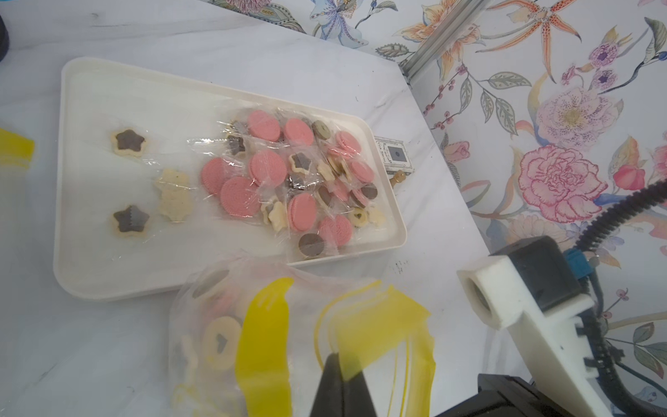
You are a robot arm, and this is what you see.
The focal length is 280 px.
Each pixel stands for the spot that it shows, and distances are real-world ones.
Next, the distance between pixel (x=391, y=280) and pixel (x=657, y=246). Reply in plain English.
18.2 inches
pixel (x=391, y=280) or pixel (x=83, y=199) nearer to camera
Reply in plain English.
Pixel (x=83, y=199) is closer to the camera.
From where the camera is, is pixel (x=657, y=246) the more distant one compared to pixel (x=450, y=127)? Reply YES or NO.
NO.
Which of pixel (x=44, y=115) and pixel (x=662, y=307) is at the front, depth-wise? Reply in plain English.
The nearer one is pixel (x=44, y=115).
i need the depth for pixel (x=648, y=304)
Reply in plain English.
Approximately 18.3 inches.
